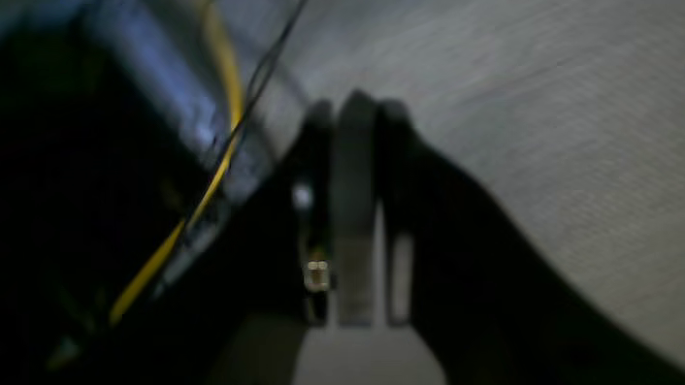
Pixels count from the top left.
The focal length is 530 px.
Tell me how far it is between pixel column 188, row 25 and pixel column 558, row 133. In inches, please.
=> 16.7 in
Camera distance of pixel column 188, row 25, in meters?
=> 0.560 m
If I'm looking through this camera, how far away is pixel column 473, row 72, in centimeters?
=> 56.5 cm
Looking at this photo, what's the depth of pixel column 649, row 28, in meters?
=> 0.526 m
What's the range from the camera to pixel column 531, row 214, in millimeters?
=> 653 mm
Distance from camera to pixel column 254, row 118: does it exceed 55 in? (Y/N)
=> N
